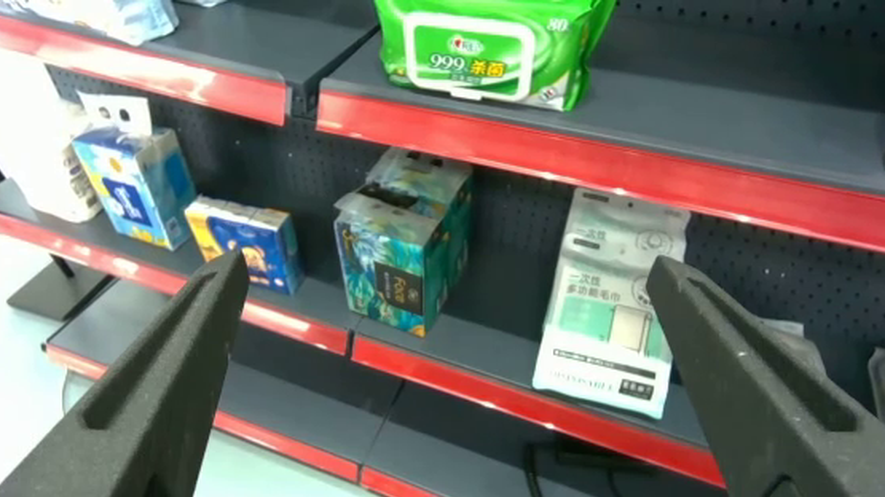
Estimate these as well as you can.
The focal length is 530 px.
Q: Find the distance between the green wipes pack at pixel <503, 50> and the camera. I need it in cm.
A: 43.1cm
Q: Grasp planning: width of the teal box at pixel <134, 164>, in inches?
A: 5.5in
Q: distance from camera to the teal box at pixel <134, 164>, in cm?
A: 75.6cm
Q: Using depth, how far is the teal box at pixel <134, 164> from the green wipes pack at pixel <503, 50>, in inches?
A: 22.7in
